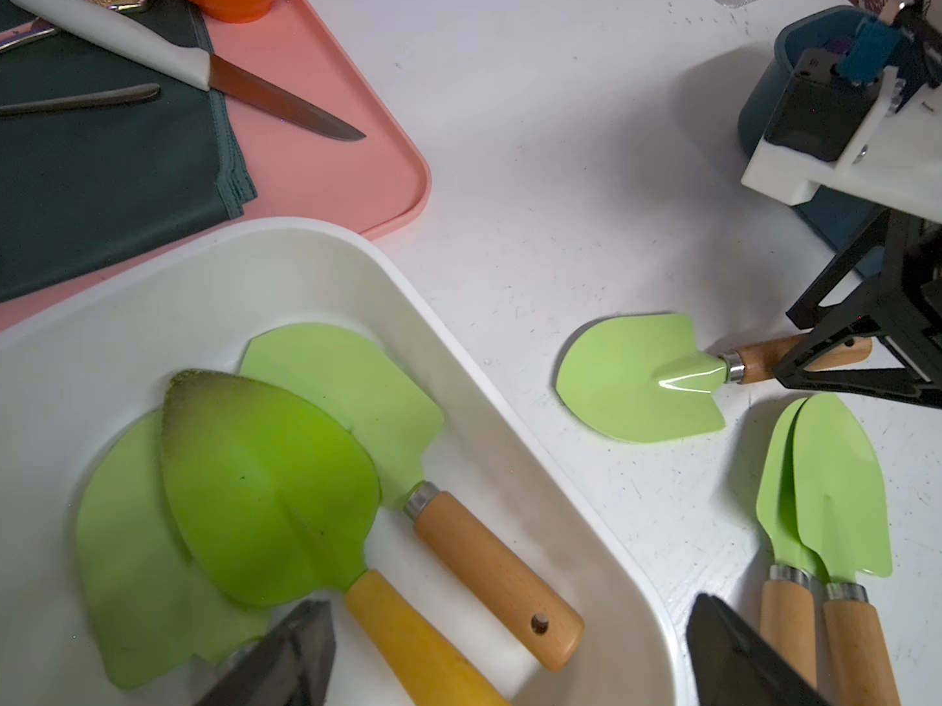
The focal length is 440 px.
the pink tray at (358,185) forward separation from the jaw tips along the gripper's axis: 8.9 in
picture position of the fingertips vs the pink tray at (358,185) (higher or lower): lower
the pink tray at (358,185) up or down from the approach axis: up
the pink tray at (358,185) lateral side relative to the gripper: left
